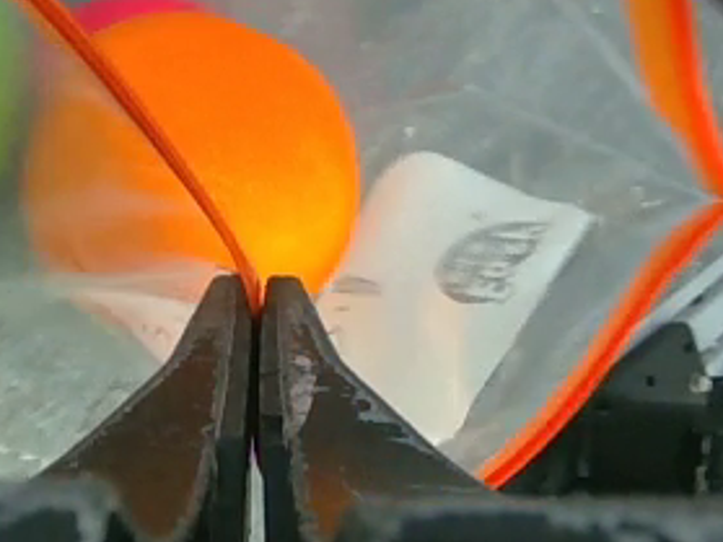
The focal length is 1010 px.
Which is farther from the spot the photo was taken from, pixel column 120, row 372 or pixel column 371, row 421?
[A] pixel column 371, row 421
[B] pixel column 120, row 372
Answer: [B] pixel column 120, row 372
distance from camera to pixel column 592, row 130?
[A] 2604 mm
[B] 5637 mm
[C] 556 mm
[D] 1203 mm
Answer: [C] 556 mm
Let me check the distance from pixel column 592, row 130 to pixel column 371, row 421.
[A] 487 mm
[B] 144 mm
[C] 265 mm
Answer: [A] 487 mm
Which is closer to where the photo was taken from, pixel column 415, row 37 or pixel column 86, row 353?
[A] pixel column 86, row 353
[B] pixel column 415, row 37
Answer: [A] pixel column 86, row 353
What is the true 3D distance from pixel column 457, row 19 to pixel column 120, row 372?
[A] 247 mm
[B] 134 mm
Answer: [A] 247 mm
